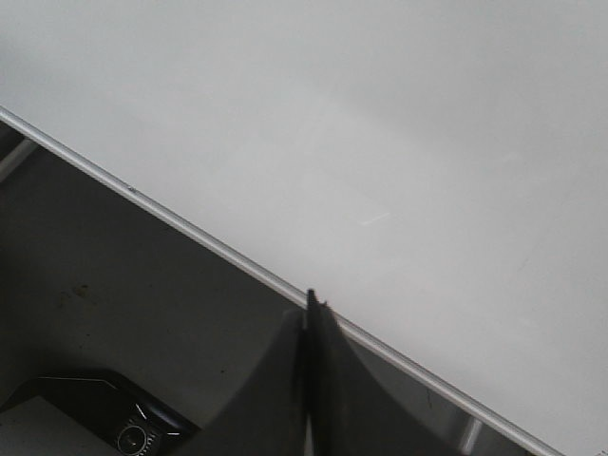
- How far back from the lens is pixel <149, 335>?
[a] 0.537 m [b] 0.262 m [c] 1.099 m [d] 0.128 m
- c
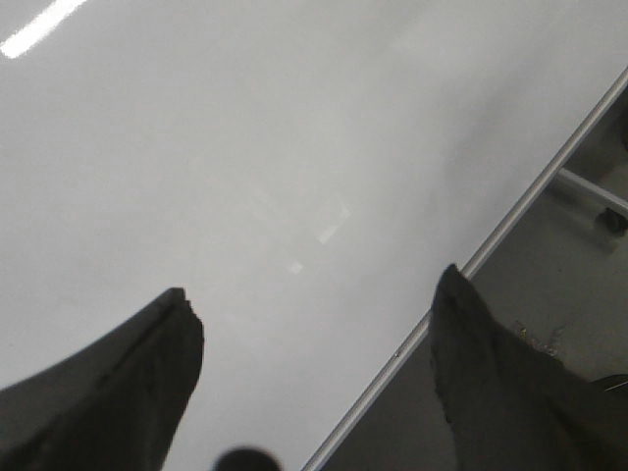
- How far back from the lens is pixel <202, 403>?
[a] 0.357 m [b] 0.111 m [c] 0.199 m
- a
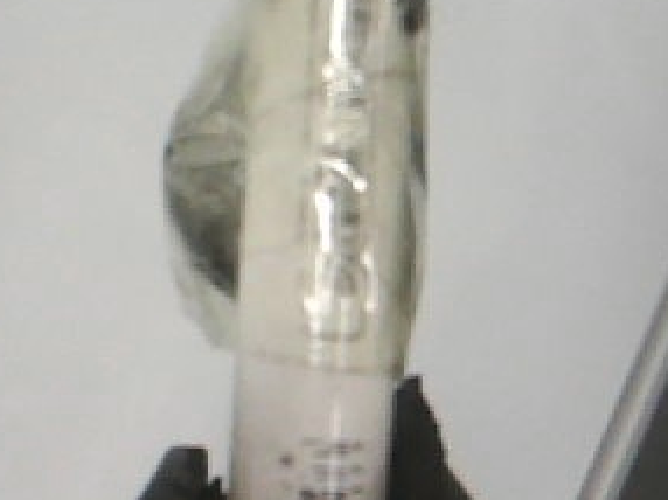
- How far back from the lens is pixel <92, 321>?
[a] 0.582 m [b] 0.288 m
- b
